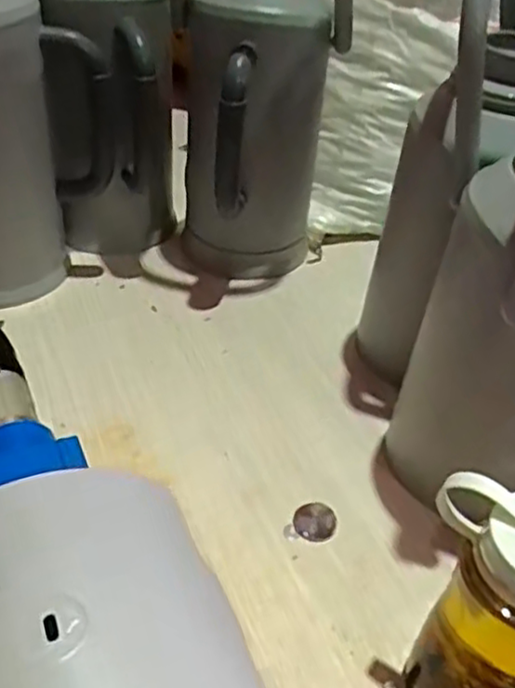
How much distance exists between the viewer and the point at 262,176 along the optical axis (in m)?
0.80

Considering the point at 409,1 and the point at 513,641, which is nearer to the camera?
the point at 513,641

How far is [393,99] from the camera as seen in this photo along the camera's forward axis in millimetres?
867

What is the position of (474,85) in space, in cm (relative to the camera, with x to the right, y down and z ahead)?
(16.5, -19.7, 51.9)

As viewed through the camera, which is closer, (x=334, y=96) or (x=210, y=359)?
(x=210, y=359)

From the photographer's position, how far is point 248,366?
761mm

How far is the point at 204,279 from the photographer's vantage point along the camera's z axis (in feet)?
2.86

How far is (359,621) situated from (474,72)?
0.43 metres

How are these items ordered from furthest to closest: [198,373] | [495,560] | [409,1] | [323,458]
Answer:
[409,1]
[198,373]
[323,458]
[495,560]

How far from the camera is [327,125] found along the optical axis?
91.0 cm

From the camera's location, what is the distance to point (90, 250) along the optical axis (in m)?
0.89

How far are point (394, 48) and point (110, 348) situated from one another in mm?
530

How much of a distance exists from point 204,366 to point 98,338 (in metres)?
0.12

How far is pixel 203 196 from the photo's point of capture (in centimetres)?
84.9

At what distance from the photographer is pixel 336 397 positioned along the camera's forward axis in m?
0.73

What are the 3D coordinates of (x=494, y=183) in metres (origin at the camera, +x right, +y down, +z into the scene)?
(0.166, -0.112, 0.480)

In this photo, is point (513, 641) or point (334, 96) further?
point (334, 96)

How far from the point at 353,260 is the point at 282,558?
1.467 feet

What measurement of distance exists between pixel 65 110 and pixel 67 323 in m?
0.23

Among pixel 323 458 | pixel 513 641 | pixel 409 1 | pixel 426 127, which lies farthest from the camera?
pixel 409 1

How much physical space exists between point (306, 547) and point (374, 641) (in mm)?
96

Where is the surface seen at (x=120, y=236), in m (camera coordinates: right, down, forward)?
(-0.172, -0.135, 0.870)

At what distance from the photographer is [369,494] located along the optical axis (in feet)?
2.10
